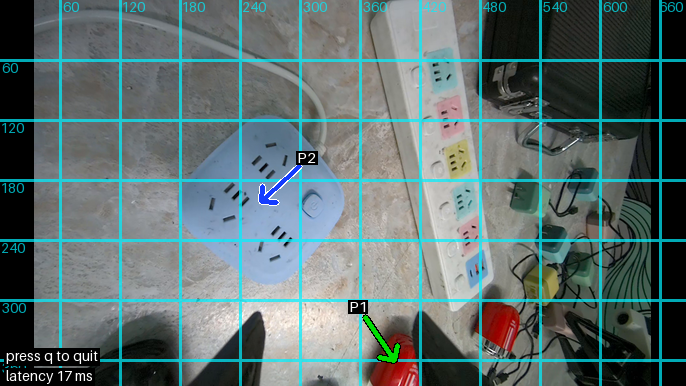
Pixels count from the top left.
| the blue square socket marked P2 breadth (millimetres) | 97 |
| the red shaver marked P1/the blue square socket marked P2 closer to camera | blue square socket |
